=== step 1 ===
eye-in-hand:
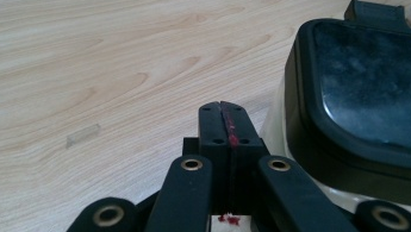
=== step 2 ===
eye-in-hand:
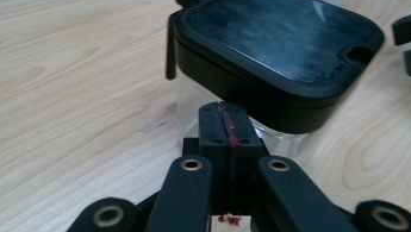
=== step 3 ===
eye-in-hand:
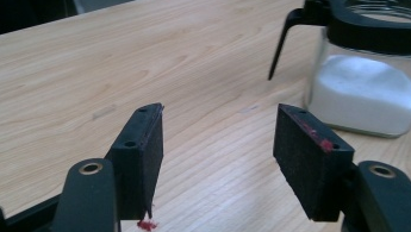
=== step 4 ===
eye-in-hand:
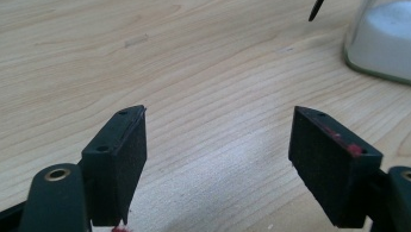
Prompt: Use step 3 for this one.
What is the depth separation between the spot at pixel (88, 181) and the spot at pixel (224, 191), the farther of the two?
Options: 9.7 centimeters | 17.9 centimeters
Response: 9.7 centimeters

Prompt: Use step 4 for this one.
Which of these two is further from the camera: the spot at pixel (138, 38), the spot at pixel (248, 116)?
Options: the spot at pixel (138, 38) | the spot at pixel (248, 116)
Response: the spot at pixel (138, 38)

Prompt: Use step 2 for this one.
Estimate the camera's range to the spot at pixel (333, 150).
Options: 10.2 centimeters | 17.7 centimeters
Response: 17.7 centimeters

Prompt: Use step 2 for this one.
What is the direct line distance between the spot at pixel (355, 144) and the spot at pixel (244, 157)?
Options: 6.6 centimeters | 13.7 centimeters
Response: 13.7 centimeters

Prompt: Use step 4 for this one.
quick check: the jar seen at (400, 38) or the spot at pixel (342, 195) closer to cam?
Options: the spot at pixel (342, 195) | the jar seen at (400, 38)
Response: the spot at pixel (342, 195)

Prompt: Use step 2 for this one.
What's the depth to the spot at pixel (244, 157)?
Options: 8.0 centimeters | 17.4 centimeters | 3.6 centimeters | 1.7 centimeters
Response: 8.0 centimeters

